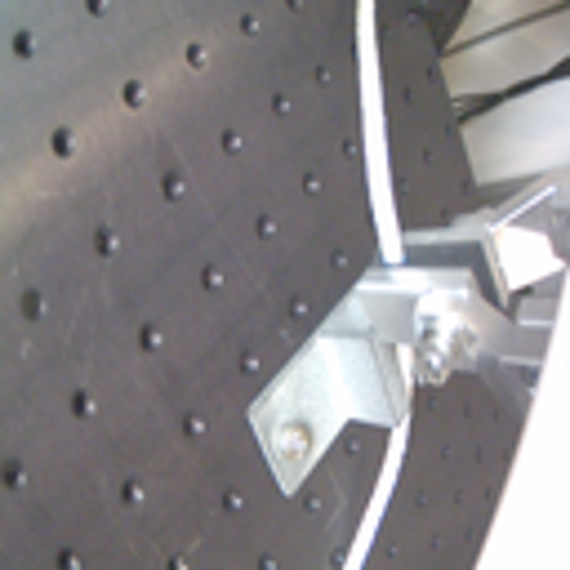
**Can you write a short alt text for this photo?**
A silvery metal bracket and a thin white cable in front of a dark surface dotted in a regular grid.

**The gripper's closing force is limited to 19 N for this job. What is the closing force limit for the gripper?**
The closing force limit is 19 N.

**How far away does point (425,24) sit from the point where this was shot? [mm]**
Approx. 223 millimeters.

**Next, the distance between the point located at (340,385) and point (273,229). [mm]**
Approx. 50 millimeters.

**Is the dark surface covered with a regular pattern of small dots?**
Yes, small dots are spread across the dark surface in a regular pattern.

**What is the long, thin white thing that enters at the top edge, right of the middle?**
It looks like a white cable or cord.

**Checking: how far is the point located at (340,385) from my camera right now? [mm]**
Approx. 173 millimeters.

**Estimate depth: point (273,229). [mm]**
Approx. 163 millimeters.

